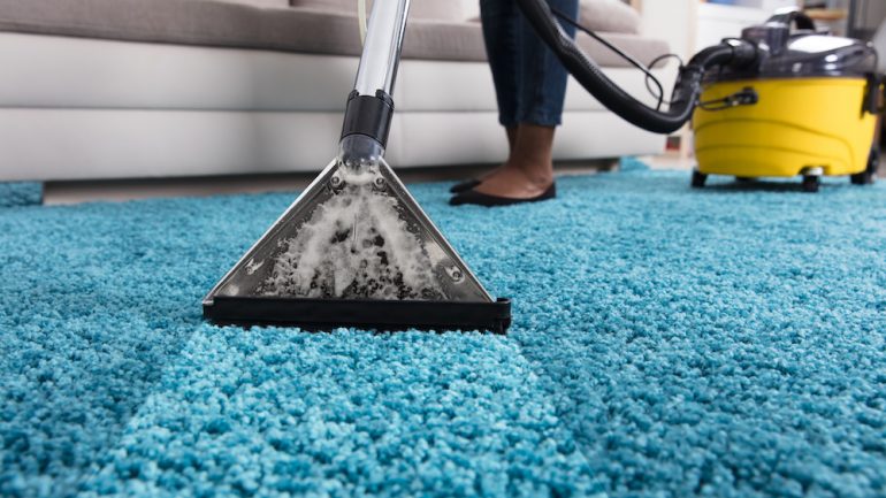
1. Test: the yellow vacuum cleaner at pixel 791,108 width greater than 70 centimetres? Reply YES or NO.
NO
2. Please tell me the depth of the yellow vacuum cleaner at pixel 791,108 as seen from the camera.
170.6 centimetres
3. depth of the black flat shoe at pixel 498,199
149.7 centimetres
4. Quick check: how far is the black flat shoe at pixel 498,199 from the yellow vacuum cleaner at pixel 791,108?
63.5 centimetres
